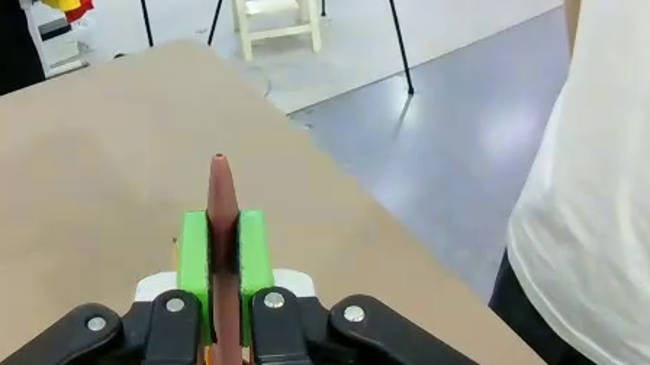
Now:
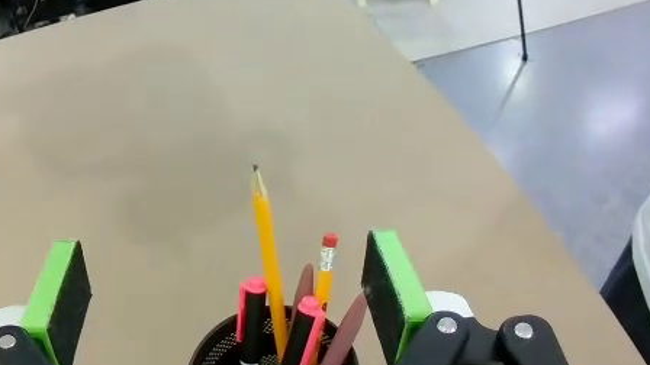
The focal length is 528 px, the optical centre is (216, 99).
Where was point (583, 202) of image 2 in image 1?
[484, 219]
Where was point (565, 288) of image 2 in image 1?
[449, 305]
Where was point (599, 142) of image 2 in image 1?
[493, 161]
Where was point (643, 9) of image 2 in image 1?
[525, 28]
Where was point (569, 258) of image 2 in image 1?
[450, 279]
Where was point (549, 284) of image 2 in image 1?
[434, 304]
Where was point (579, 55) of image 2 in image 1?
[465, 82]
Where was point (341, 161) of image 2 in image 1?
hidden
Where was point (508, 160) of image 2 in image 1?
[405, 190]
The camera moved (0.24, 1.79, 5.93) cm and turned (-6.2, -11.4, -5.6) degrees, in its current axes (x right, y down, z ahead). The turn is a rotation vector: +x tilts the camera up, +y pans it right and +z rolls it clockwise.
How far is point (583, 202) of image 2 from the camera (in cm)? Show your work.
In image 1: (484, 219)
Lens distortion: too large to triangulate
Estimated depth ≈ 141.2 cm
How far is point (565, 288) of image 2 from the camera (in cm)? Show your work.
In image 1: (449, 305)
Lens distortion: too large to triangulate
Estimated depth ≈ 31.3 cm
